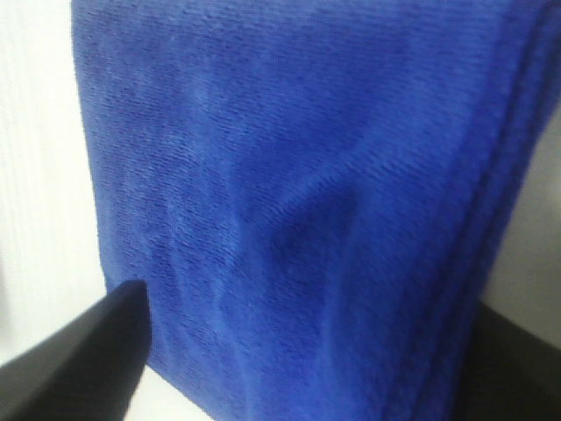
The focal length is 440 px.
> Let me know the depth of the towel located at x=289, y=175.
The depth is 4.3 inches.
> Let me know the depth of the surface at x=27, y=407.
The depth is 2.5 inches.
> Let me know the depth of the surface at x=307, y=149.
The depth is 4.1 inches.
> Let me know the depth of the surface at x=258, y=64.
The depth is 4.3 inches.
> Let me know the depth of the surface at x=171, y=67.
The depth is 5.1 inches.
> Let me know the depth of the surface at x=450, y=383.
The depth is 4.0 inches.
